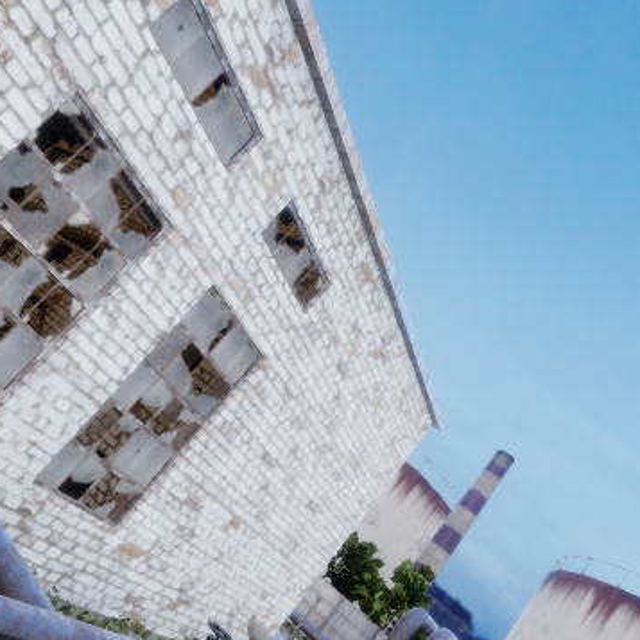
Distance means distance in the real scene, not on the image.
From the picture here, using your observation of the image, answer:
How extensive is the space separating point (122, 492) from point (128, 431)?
6.55ft

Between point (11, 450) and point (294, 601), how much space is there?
13.8 meters

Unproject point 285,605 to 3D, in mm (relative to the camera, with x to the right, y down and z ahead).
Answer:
(-1254, 9883, 19508)

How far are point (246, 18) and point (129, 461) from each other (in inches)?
408

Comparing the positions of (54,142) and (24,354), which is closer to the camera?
(24,354)

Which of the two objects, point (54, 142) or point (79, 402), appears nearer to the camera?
point (79, 402)

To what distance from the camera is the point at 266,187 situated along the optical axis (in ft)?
38.1

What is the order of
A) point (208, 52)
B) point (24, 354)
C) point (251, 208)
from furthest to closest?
point (24, 354) > point (208, 52) > point (251, 208)

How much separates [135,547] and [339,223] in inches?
353

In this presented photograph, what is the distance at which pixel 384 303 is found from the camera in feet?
54.9

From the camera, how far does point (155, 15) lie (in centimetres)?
859

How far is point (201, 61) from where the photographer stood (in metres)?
14.0

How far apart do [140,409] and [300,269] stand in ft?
19.3

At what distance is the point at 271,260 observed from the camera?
41.1ft

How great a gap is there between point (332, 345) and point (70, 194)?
27.8 ft

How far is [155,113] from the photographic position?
916cm

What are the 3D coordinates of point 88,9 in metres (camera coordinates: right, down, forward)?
(-3.26, -4.33, 7.83)

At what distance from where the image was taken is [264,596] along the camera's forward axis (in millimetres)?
18125

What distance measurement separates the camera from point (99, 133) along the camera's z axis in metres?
8.72

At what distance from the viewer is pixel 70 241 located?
20.9m

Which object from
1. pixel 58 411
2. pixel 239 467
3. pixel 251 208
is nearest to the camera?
pixel 58 411

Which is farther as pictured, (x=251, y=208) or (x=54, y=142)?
(x=54, y=142)

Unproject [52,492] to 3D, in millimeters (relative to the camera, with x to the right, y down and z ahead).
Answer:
(-5219, 3356, 10490)
